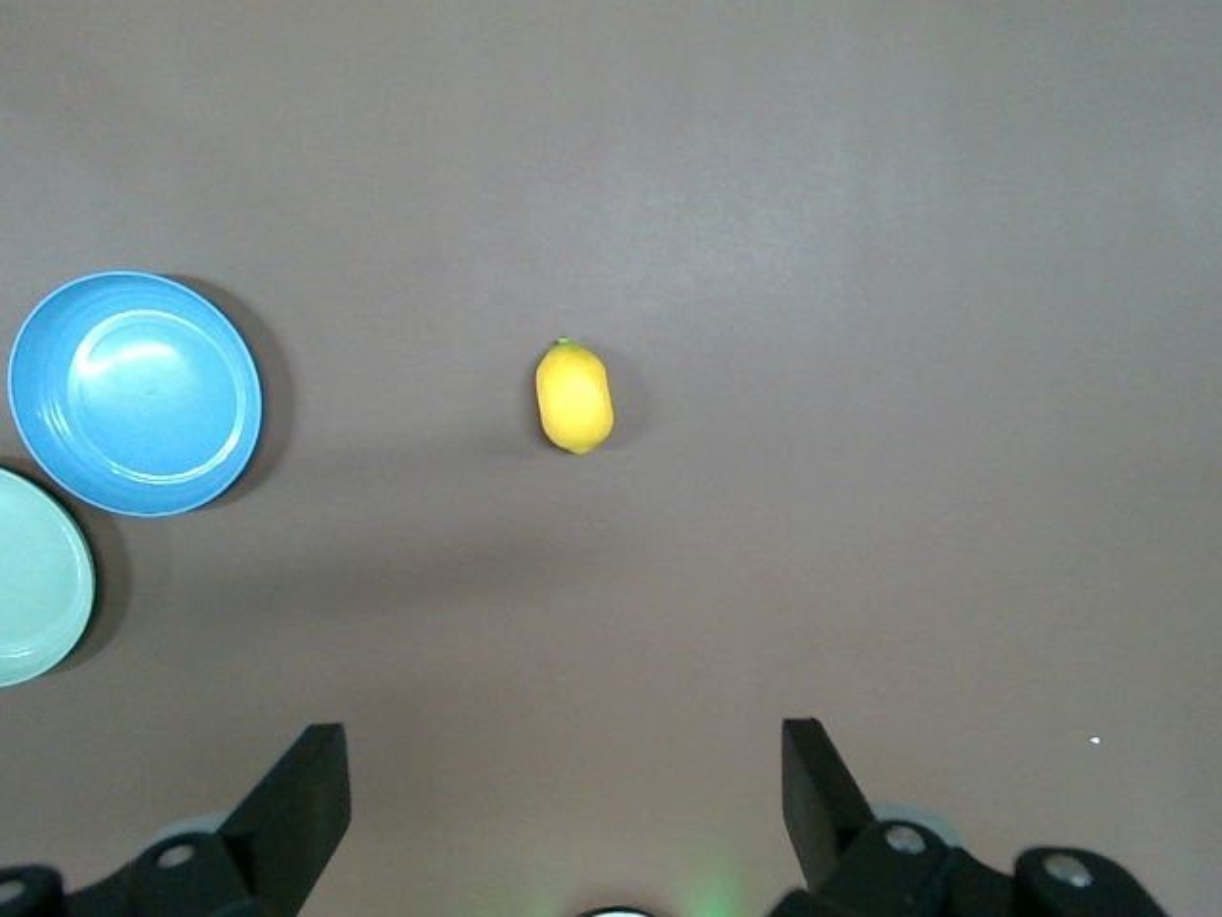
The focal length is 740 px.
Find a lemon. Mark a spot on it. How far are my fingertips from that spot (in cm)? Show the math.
Where the fingertips would meet: pixel (566, 730), depth ≈ 16.4 cm
Lemon: pixel (573, 400), depth ≈ 56.3 cm
Forward = object depth - fingertip depth = 56.3 - 16.4 = 39.9 cm
Right of the fingertips ≈ -2.1 cm
Down from the fingertips ≈ -10.6 cm
Straight-line distance = sqrt(forward^2 + right^2 + down^2) = sqrt(39.9^2 + (-2.1)^2 + (-10.6)^2) = 41.3 cm
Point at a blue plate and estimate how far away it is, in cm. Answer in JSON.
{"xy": [134, 390], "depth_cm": 60.4}
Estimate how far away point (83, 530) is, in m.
0.634
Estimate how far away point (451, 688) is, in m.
0.669
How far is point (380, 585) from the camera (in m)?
0.650
